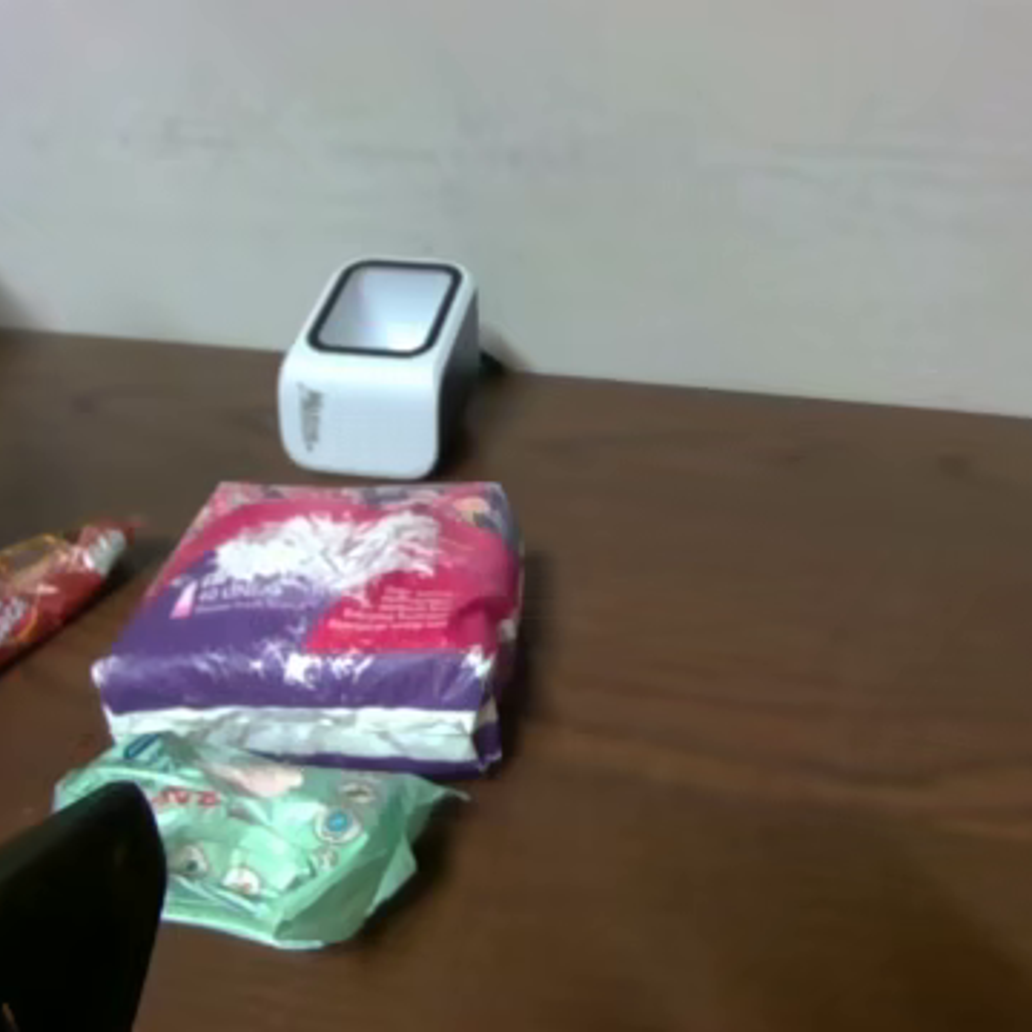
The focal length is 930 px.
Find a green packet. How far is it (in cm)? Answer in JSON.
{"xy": [288, 835], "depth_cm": 25.4}
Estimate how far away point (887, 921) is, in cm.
27.9
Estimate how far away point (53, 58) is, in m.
0.59
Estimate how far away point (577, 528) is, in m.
0.47
